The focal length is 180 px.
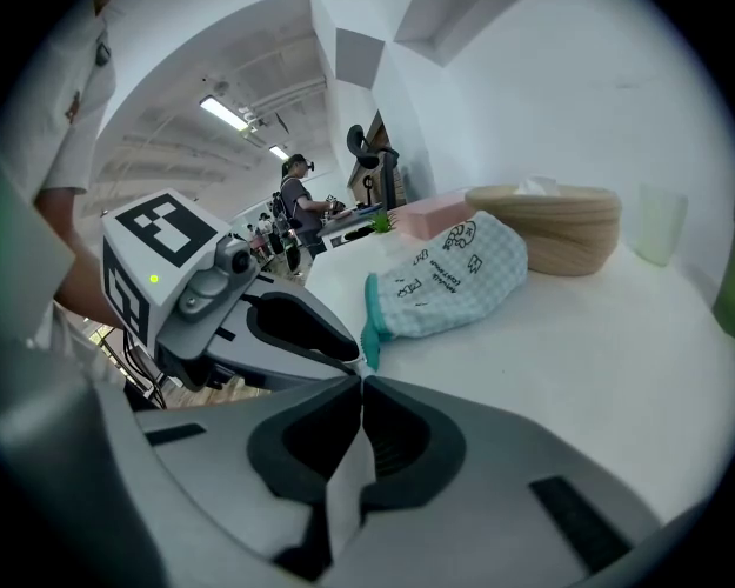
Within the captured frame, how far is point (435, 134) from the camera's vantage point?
50.2 cm

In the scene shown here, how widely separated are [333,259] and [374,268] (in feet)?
0.589

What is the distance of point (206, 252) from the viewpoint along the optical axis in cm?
8.8

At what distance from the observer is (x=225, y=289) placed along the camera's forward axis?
100 millimetres

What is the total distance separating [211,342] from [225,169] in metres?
5.592

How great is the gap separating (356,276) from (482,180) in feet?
2.166

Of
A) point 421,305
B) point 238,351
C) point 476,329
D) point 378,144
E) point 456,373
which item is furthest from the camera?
point 378,144

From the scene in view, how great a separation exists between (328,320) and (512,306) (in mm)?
171

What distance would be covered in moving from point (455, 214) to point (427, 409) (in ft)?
1.234

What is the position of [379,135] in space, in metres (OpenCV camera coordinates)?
(0.108, -1.452, 1.303)

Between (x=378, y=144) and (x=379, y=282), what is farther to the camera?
(x=378, y=144)

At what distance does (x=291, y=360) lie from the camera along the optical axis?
0.103 metres

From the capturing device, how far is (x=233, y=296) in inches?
4.28

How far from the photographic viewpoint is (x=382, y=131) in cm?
119.4

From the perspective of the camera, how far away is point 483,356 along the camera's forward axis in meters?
0.115

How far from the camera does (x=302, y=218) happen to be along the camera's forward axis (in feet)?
4.870

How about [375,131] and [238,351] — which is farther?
[375,131]

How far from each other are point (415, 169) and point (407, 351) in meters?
0.836

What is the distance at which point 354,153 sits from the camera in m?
0.589

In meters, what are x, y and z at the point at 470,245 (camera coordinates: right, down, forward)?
(0.107, -0.050, 0.164)

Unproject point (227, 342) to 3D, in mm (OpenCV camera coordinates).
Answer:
(-82, 29, 87)

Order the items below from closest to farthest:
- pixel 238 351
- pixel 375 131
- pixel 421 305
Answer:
pixel 238 351 < pixel 421 305 < pixel 375 131
